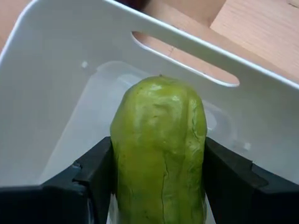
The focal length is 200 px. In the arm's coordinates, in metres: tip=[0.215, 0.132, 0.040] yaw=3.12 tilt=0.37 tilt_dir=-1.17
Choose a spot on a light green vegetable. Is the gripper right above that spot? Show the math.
Light green vegetable: at (159, 149)
Where the gripper would land: (161, 146)
Error right in the image ≈ 0.001 m
Error up in the image ≈ 0.005 m
Image right, in the arm's axes = (cos(yaw), sin(yaw)) = (cos(3.12), sin(3.12)) = (-1.000, 0.022)
Image up, in the arm's axes = (-sin(yaw), cos(yaw)) = (-0.022, -1.000)
Move = error right × image right + error up × image up = 0.001 × (-1.000, 0.022) + 0.005 × (-0.022, -1.000) = (-0.001, -0.005) m
Target = tip + move = (0.215, 0.132) + (-0.001, -0.005) = (0.214, 0.127) m
Length of the move = √((-0.001)² + (-0.005)²) = 0.005 m
Lined up (within 0.02 m)? 0.005 < 0.02, so yes
